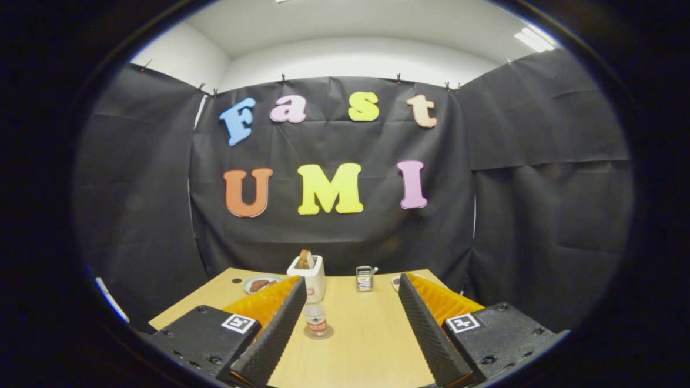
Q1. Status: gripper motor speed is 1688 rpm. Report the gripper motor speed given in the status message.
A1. The gripper motor speed is 1688 rpm.

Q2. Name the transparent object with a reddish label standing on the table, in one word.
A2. Bottle

Q3. Estimate the distance between the camera and the surface at column 464, row 151.
A3. 107.8 centimetres

Q4. What is the distance between the camera and the spot seen at column 318, row 333?
A4. 43.6 centimetres

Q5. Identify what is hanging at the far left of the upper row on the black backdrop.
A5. It is a blue letter F.

Q6. The surface at column 449, row 161 vs the wooden table seen at column 371, row 343: is the first one nearer the camera? (yes/no)
A6. no

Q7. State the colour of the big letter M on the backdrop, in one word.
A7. Yellow

